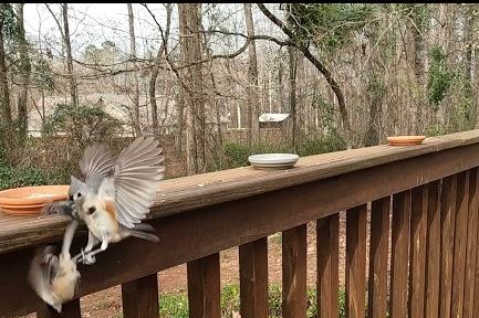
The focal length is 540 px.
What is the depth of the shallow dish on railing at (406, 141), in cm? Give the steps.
Opposite edges: (387, 141), (424, 140)
Real span ≈ 11.8 cm
Apparent span = √((424 - 387)² + (141 - 140)²) = 37 px
Distance from the camera = focal length · real span / apparent span = 540 · 11.8 / 37 = 172.2 cm
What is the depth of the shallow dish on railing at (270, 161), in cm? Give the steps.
Opposite edges: (247, 159), (299, 159)
Real span ≈ 11.2 cm
Apparent span = 299 - 247 = 52 px
Distance from the camera = focal length · real span / apparent span = 540 · 11.2 / 52 = 116.3 cm
